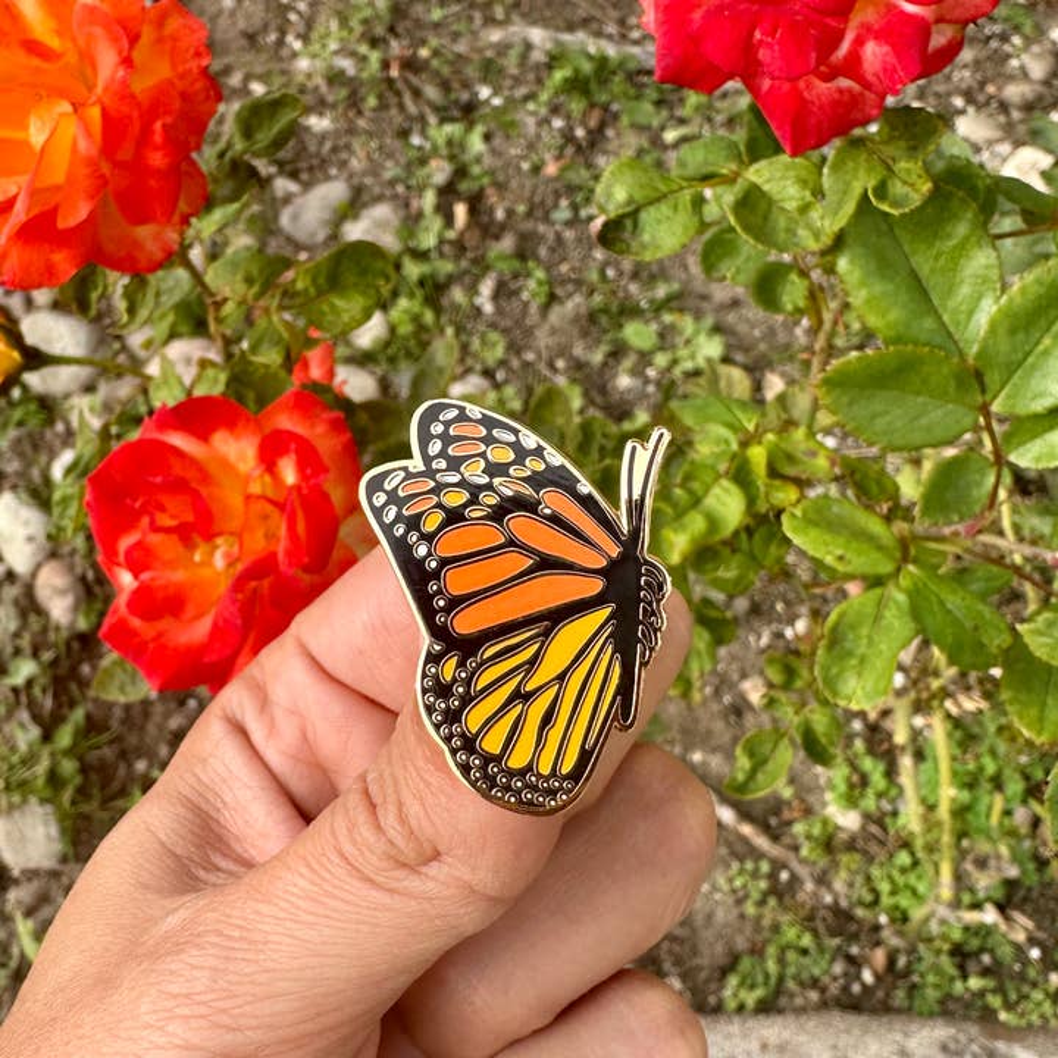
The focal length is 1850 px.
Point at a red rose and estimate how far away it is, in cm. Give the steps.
Location: (221, 531)
Endpoints: (127, 657), (318, 398)
Size in the image = sqrt((318 - 127)**2 + (657 - 398)**2) = 322 px
Real size ~ 5.0 cm
Depth = focal length * real size / size in the image = 1850 * 5.0 / 322 = 28.7 cm
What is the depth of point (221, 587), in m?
0.293
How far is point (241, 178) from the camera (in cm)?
31.9
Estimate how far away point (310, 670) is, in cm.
30.5
